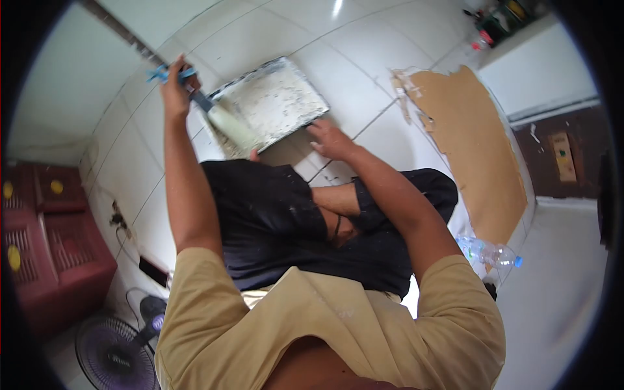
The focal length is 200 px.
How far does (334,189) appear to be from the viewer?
0.550 meters

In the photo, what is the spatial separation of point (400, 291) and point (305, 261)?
273 millimetres

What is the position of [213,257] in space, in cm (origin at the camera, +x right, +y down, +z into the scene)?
(-16.3, 9.9, 30.5)

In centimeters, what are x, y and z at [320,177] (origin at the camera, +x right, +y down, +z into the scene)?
(3.6, -6.9, 61.5)

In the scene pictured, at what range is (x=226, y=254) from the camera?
0.399m

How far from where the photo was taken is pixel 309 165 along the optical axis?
0.609 meters

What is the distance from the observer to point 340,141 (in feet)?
1.640

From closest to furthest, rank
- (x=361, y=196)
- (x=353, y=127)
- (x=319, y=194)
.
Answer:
(x=361, y=196) → (x=319, y=194) → (x=353, y=127)

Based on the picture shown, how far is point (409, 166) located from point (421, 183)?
0.709 ft

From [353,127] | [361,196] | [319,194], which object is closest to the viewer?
[361,196]

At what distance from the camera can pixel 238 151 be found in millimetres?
595

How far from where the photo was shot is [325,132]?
50.8 centimetres

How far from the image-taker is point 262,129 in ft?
1.916

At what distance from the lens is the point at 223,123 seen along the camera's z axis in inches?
21.13

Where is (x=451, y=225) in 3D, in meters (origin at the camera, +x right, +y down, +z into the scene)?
(0.580, 0.104, 0.655)

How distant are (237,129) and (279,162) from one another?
16.1 centimetres

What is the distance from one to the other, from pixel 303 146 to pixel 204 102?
32.9 centimetres

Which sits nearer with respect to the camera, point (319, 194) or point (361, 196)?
point (361, 196)

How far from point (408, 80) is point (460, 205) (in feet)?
1.793

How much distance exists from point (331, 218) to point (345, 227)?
4.7 centimetres

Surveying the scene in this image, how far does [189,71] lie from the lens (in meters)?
0.258
